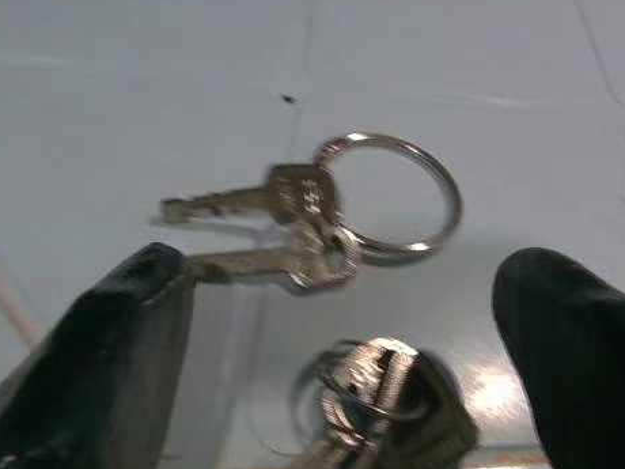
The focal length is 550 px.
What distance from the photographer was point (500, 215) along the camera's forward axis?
14.0 centimetres

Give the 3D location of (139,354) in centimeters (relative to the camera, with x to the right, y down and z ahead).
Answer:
(-2.3, 1.6, 7.2)

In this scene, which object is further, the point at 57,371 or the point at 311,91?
the point at 311,91

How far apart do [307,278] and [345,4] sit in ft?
0.359

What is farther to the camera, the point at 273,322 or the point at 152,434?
the point at 273,322

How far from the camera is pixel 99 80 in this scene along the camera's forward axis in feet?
0.475

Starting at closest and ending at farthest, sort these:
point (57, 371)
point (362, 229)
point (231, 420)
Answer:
1. point (57, 371)
2. point (231, 420)
3. point (362, 229)

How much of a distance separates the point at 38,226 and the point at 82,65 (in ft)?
0.167

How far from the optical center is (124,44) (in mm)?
154

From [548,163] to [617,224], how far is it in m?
0.025

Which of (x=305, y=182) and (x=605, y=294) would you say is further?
(x=305, y=182)

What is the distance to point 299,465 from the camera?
100 millimetres

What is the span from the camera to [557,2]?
21.1 centimetres

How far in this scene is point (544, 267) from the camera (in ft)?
0.299

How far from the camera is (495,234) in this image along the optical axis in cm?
13.7

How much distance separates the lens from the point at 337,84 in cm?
15.9

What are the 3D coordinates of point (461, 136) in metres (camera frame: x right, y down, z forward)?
(0.042, -0.028, 0.155)

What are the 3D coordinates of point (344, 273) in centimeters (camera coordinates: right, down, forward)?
(0.7, 0.9, 12.1)

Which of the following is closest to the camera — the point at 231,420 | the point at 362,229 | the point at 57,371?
the point at 57,371

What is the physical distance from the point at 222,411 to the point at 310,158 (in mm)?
67

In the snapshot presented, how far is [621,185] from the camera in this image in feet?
0.507

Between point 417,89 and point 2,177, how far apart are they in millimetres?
114
